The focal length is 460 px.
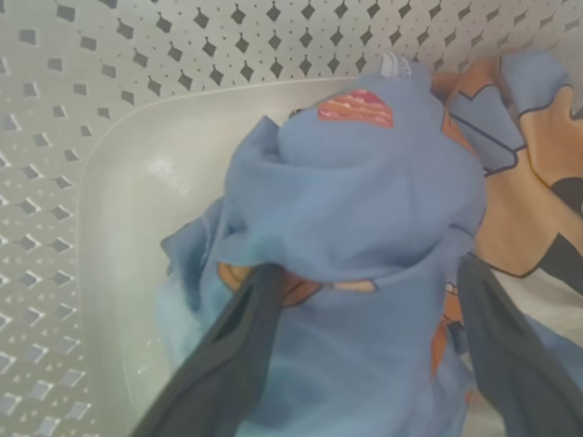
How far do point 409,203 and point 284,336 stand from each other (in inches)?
1.59

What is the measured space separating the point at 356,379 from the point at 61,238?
11.1 cm

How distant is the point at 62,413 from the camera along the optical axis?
15.4cm

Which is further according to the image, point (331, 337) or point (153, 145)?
point (153, 145)

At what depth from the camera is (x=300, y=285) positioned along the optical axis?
0.339 ft

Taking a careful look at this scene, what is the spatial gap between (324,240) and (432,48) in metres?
0.118

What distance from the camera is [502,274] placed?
5.73 inches

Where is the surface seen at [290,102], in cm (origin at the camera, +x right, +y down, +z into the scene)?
(0.0, -5.0, 20.1)

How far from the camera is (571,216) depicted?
14.2cm

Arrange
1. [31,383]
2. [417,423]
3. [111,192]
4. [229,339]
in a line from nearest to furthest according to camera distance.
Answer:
[229,339] → [417,423] → [31,383] → [111,192]

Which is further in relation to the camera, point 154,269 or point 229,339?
point 154,269

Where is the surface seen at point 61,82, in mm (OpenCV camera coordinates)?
(-66, -40, 145)

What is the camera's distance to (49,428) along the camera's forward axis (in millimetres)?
148

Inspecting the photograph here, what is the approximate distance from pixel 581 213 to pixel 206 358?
0.416 ft

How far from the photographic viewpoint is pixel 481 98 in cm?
17.2

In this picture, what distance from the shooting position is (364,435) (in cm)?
10.6

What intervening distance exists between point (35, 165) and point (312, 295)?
0.097 meters

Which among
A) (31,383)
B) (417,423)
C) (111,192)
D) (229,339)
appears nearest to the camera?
(229,339)

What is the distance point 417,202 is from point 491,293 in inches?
1.06

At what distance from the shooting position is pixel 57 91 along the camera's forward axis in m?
0.146

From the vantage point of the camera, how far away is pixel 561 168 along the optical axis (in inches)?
5.67

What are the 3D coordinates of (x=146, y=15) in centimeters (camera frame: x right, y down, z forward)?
(-4.2, -5.9, 14.0)

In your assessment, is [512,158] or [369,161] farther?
[512,158]
